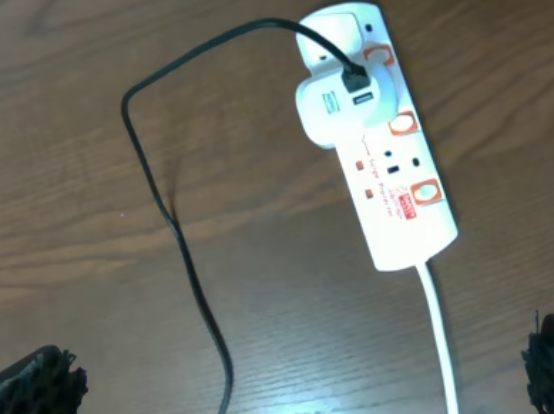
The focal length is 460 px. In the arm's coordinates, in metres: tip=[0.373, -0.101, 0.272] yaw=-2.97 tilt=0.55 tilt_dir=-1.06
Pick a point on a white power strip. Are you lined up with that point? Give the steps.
White power strip: pixel (363, 123)
Spot straight below the gripper: (356, 272)
Gap right in the image: about 0.009 m
Gap up in the image: about 0.106 m
Image right, in the arm's axes = (cos(yaw), sin(yaw)) = (cos(-2.97), sin(-2.97)) = (-0.985, -0.171)
Image up, in the arm's axes = (-sin(yaw), cos(yaw)) = (0.171, -0.985)
Move = gap right * image right + gap up * image up = 0.009 * (-0.985, -0.171) + 0.106 * (0.171, -0.985) = (0.009, -0.106) m
Goal = tip + move = (0.373, -0.101) + (0.009, -0.106) = (0.382, -0.207) m
Length of the move = sqrt(0.009^2 + (-0.106)^2) = 0.106 m
Lined up (within 0.02 m)? 0.106 >= 0.02, so no
